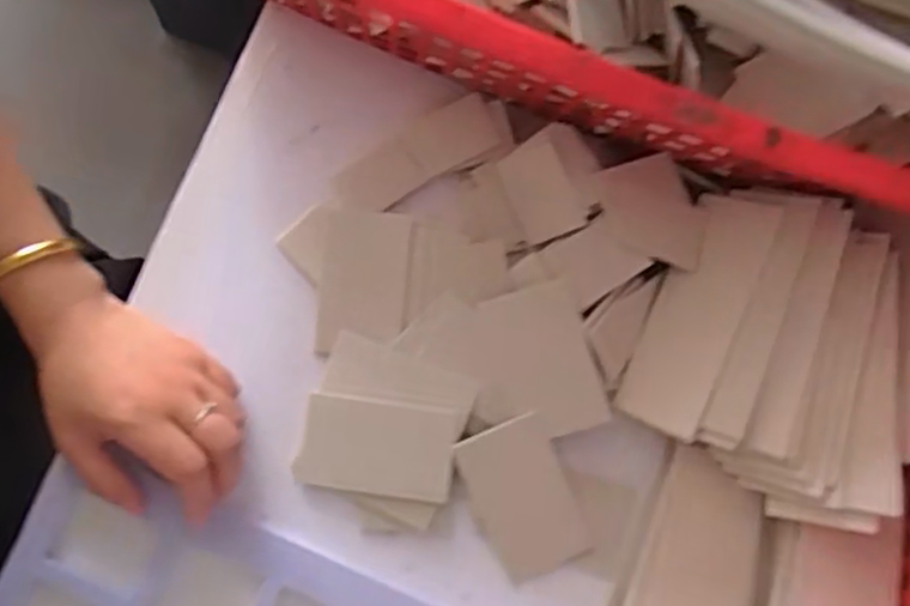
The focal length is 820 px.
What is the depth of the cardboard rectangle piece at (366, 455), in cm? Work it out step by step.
Opposite edges: (301, 439), (452, 460)
True span ≈ 9.0 cm
Span in the image = √((452 - 301)² + (460 - 439)²) = 152 px
Depth = focal length × true span / span in the image = 820 × 9.0 / 152 = 48.6 cm
